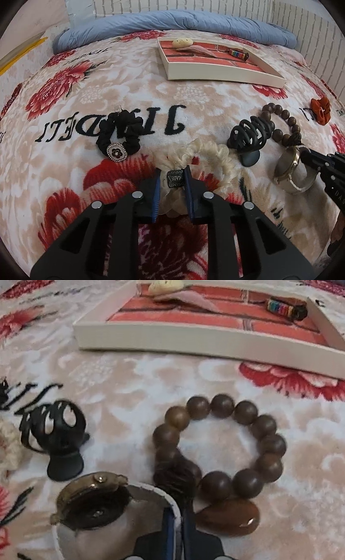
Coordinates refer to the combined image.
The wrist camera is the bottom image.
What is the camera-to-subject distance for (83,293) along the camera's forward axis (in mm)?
538

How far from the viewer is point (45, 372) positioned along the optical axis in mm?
275

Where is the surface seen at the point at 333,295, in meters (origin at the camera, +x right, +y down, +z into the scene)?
(0.396, -0.324, 0.485)

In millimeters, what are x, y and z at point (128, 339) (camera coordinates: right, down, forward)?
(-50, -92, 277)

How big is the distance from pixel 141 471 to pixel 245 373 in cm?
14.9

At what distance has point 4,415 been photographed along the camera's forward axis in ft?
0.73

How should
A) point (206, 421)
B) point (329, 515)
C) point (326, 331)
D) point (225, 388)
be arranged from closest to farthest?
point (329, 515)
point (206, 421)
point (225, 388)
point (326, 331)

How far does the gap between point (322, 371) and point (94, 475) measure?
25.0cm

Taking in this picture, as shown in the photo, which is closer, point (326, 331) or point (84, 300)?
point (326, 331)

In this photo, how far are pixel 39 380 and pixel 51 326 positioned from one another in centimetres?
18.2

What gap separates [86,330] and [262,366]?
0.670ft

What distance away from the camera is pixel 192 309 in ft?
1.22

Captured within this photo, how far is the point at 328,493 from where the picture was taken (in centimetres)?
14.0

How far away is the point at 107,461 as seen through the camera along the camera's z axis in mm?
175

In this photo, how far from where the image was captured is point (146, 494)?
0.409ft

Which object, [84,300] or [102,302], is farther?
[84,300]

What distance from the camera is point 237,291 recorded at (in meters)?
0.41
